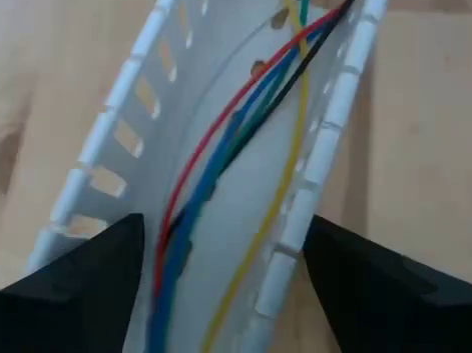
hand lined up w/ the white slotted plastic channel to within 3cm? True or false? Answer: false
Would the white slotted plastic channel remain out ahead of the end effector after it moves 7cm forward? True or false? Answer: false
